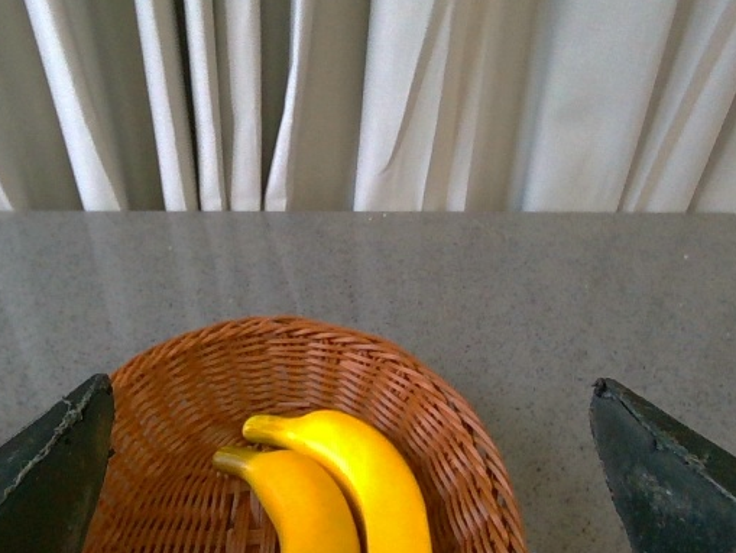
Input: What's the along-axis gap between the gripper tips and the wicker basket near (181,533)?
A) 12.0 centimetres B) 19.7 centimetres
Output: A) 12.0 centimetres
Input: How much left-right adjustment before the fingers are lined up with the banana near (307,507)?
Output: 0.7 centimetres left.
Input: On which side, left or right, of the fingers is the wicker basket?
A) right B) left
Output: B) left
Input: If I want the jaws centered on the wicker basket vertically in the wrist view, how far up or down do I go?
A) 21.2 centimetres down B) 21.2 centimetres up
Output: A) 21.2 centimetres down
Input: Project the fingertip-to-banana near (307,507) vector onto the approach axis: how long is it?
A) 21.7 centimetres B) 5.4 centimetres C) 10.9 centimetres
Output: C) 10.9 centimetres
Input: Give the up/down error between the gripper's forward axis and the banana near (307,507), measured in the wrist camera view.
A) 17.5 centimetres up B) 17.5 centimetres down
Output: B) 17.5 centimetres down
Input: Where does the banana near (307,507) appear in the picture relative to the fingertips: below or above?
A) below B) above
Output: A) below
